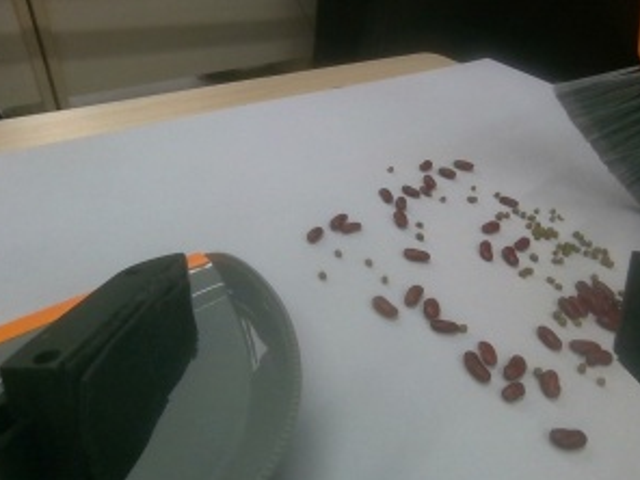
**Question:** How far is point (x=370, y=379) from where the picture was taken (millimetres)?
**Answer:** 218mm, roughly.

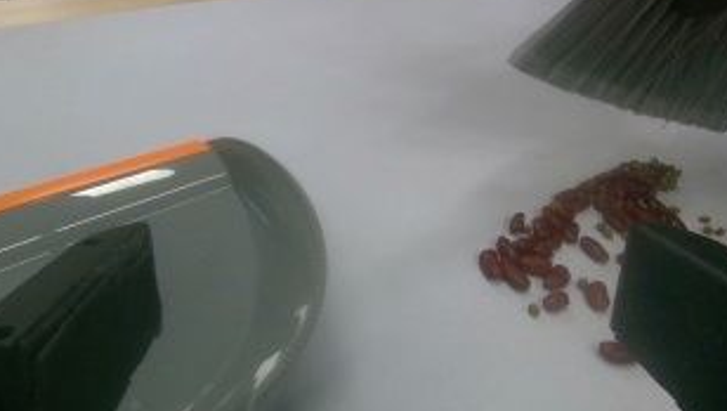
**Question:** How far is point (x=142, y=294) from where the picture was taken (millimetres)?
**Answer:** 84mm, roughly.

